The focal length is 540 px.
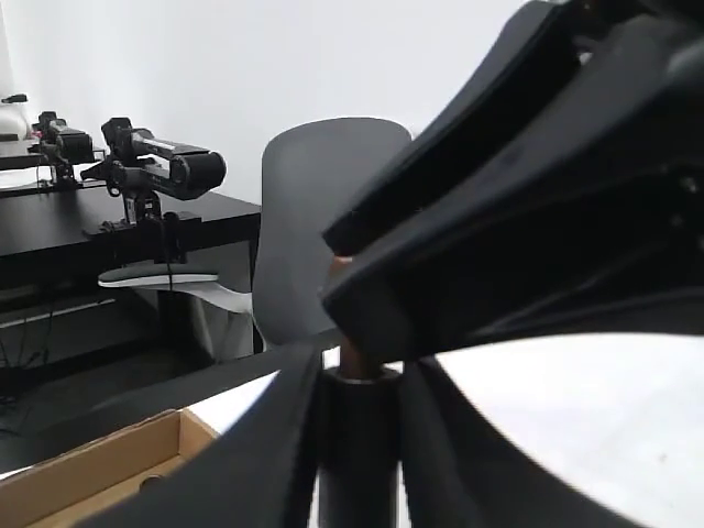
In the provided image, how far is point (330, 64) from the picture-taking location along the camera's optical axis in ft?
3.799

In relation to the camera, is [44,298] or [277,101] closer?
[277,101]

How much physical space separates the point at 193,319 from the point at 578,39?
2144 millimetres

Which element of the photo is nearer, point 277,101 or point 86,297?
point 277,101

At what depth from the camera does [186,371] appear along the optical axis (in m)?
2.037

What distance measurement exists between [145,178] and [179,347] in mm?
1158

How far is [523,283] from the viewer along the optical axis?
100 millimetres

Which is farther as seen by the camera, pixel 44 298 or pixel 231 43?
pixel 44 298

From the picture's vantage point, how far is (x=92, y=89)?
2.335 m

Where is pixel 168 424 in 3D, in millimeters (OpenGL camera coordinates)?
(-154, -154, -458)

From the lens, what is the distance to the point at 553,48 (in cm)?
11.3

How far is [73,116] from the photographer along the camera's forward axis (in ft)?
8.554

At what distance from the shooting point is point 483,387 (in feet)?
1.847

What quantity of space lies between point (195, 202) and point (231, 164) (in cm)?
15.7

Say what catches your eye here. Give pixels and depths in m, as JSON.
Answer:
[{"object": "black sleeve", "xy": [359, 441], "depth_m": 0.110}, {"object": "box", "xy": [109, 466], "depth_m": 0.428}, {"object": "bolt", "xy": [352, 358], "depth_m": 0.115}]

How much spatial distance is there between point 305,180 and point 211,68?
624mm

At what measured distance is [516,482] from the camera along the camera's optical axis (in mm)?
69

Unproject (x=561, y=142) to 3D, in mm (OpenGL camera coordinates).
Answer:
(31, 14, -81)
